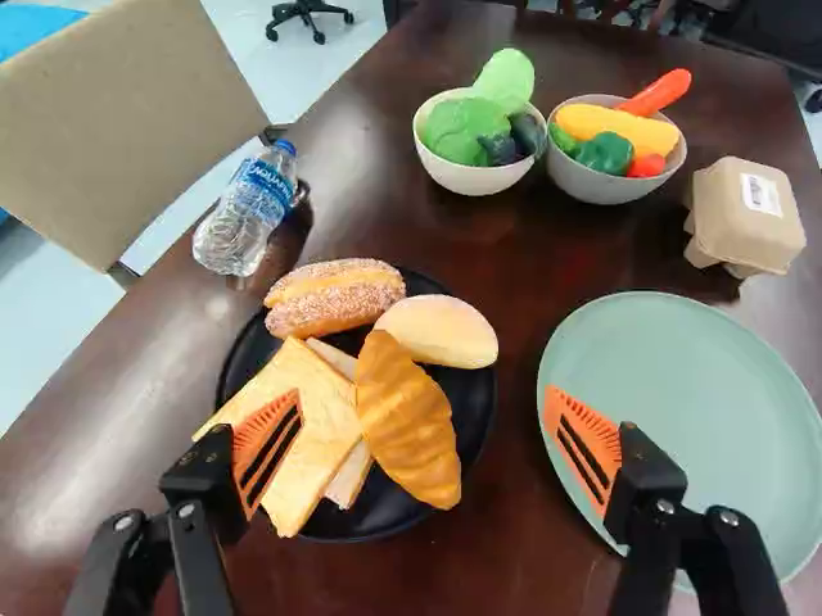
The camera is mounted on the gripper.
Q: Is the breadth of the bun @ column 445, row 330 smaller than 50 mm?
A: No.
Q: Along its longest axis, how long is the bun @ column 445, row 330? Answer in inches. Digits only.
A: 4.2
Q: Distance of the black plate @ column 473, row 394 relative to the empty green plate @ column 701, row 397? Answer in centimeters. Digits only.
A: 21.6
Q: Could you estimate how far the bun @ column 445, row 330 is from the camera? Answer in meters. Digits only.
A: 0.264
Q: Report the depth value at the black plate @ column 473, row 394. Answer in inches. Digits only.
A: 11.2
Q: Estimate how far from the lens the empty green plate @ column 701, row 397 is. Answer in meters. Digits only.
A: 0.284
